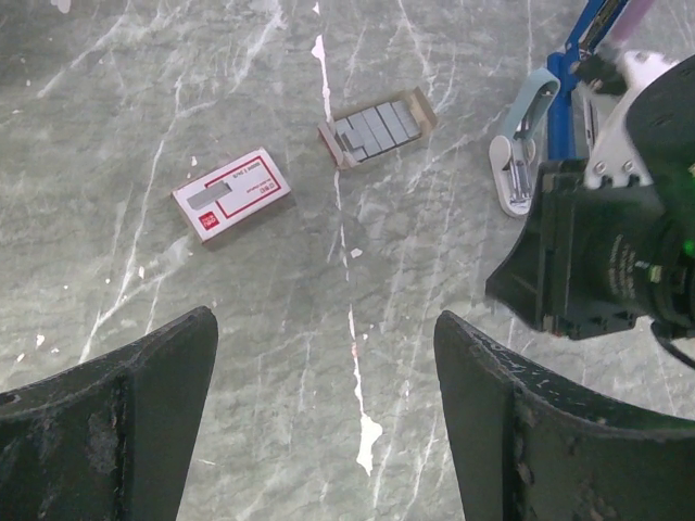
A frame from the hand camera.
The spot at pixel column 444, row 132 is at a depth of 39.0 cm.
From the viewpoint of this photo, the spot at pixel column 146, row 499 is 9.6 cm away.
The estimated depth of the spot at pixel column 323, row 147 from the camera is 35.2 cm.
